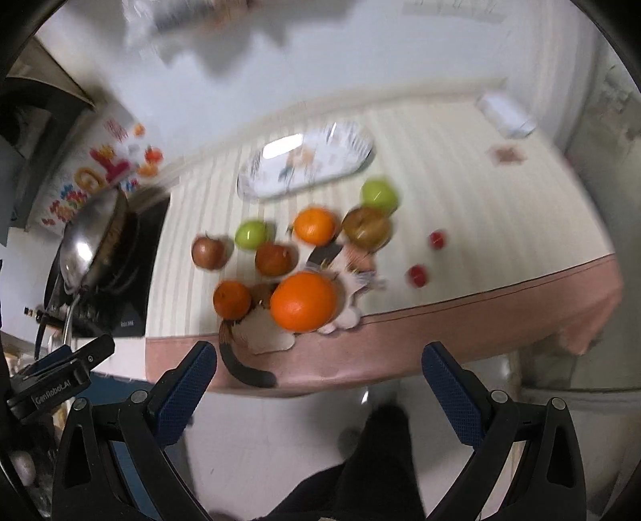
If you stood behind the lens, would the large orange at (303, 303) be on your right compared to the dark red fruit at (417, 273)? no
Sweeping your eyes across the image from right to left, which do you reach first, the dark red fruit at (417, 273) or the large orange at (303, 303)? the dark red fruit
